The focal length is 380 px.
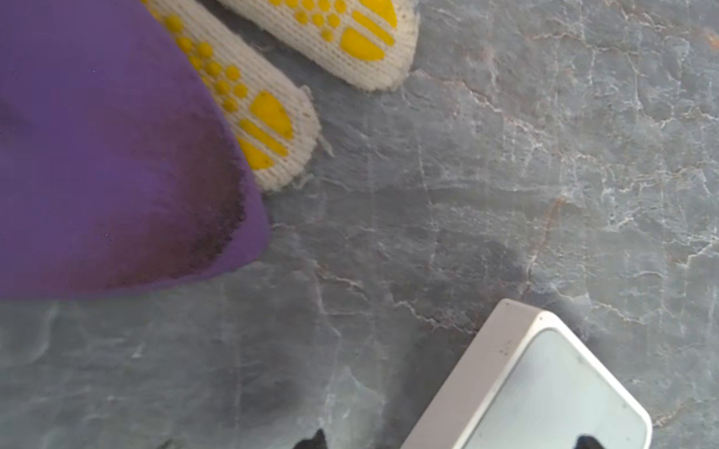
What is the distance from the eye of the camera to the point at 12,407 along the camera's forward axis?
103 mm

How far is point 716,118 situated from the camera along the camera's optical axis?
0.150 m

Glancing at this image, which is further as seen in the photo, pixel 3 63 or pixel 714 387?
pixel 714 387

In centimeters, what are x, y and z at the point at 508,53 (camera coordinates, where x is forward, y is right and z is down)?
(12.8, 5.2, -5.5)

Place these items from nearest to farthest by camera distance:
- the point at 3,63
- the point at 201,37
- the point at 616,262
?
1. the point at 3,63
2. the point at 201,37
3. the point at 616,262

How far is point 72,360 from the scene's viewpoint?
105 mm

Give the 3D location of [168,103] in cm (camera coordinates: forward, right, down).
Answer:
(9.4, -3.9, -2.4)

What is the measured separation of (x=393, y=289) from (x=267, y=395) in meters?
0.044

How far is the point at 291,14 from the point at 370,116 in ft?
0.101

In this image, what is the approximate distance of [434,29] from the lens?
123 mm

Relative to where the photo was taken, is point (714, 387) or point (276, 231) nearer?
point (276, 231)

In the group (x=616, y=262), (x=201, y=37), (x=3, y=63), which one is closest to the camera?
(x=3, y=63)

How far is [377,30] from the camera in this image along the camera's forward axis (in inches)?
4.35

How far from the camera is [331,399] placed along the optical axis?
116 mm

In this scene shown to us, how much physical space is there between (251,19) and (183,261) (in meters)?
0.059

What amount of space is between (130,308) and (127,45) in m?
0.056

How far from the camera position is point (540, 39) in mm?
130

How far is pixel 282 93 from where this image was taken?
108 millimetres

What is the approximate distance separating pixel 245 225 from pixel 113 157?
30 millimetres

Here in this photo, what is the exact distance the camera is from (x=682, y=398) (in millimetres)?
146

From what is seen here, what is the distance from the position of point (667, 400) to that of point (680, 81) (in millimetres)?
132

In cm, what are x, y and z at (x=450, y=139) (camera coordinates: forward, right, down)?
(12.3, 3.0, -2.6)

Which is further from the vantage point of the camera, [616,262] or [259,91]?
[616,262]
